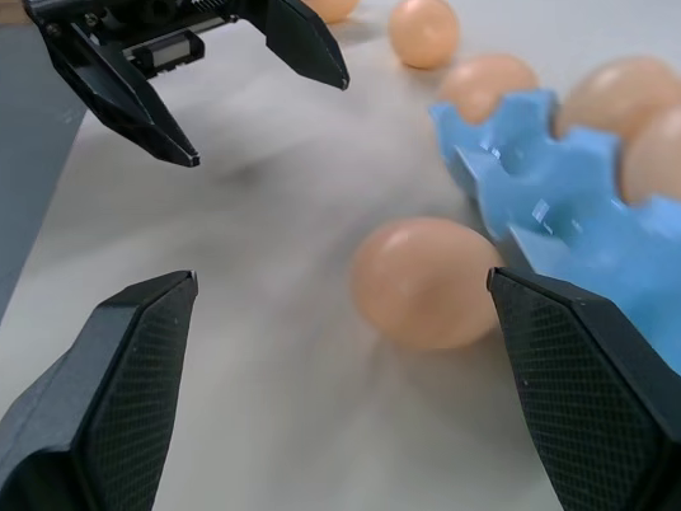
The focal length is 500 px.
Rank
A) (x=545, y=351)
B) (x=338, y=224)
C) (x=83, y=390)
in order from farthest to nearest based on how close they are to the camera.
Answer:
1. (x=338, y=224)
2. (x=545, y=351)
3. (x=83, y=390)

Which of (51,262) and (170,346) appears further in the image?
(51,262)

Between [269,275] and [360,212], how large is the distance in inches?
2.01

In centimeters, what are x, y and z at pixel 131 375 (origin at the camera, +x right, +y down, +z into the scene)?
(-2.8, 1.6, 6.6)

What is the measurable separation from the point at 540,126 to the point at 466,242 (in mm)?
82

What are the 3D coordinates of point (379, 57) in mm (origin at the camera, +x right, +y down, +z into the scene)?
(25, -129, 325)

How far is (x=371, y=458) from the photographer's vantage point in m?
0.143

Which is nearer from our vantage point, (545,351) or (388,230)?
(545,351)

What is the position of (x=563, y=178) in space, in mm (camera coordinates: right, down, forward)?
(82, -28, 187)

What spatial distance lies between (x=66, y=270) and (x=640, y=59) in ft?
0.802

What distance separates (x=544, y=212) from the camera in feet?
0.618

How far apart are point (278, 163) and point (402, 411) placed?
0.446ft

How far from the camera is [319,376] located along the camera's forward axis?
0.530 ft

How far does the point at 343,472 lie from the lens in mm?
140

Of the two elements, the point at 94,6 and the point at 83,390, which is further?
the point at 94,6

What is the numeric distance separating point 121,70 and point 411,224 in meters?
0.115

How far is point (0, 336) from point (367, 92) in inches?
8.69

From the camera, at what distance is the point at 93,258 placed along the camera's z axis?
19.6cm

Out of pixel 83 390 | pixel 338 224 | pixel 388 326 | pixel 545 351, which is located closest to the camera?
pixel 83 390

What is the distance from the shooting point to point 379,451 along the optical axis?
0.144 m

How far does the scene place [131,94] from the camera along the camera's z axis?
171 millimetres

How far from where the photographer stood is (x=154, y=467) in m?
0.075

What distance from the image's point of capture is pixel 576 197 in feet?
0.603
